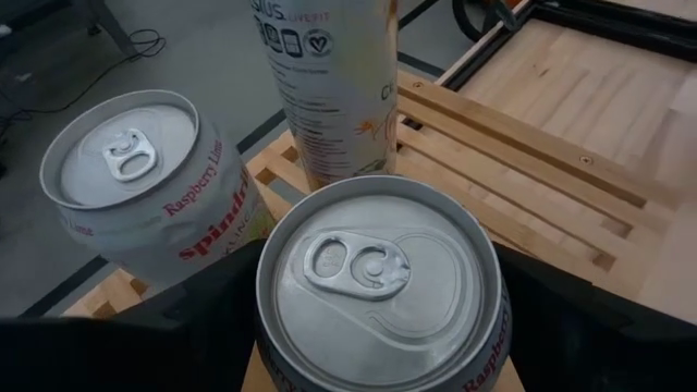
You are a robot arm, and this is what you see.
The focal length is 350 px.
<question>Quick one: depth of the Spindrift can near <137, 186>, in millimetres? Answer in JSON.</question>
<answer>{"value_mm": 111}</answer>
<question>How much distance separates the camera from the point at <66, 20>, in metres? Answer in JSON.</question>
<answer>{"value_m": 2.08}</answer>
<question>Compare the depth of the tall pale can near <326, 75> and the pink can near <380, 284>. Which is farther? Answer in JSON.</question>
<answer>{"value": "tall pale can"}</answer>
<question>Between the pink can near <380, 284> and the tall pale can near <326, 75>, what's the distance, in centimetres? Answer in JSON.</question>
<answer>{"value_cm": 9}</answer>
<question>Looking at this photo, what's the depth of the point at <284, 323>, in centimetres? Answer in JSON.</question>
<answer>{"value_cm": 8}</answer>
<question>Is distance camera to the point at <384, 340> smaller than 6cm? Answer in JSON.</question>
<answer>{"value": false}</answer>
